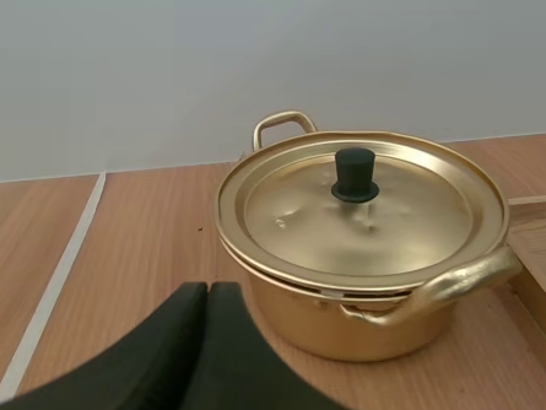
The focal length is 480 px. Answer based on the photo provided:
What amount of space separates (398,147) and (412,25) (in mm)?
161

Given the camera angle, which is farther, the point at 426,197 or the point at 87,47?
the point at 87,47

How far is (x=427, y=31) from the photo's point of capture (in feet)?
1.432

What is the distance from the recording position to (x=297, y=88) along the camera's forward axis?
1.509 feet

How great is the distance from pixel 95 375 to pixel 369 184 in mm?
228

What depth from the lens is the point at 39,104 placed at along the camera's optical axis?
0.449 metres

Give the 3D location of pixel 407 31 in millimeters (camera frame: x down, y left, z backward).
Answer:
(-161, -125, -435)

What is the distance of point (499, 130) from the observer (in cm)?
49.9

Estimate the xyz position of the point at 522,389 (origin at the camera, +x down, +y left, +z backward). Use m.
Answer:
(0.097, -0.130, -0.256)

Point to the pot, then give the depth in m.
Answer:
[341,321], 0.246 m

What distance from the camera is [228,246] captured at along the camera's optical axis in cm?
26.0

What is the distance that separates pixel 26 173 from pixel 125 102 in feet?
0.451

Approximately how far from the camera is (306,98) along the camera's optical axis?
0.467 m

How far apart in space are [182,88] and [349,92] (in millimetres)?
162

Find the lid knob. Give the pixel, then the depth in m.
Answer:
(353, 173), 0.271 m

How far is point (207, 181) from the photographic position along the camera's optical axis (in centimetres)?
46.6

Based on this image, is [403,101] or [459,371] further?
[403,101]

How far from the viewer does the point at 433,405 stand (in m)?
0.252
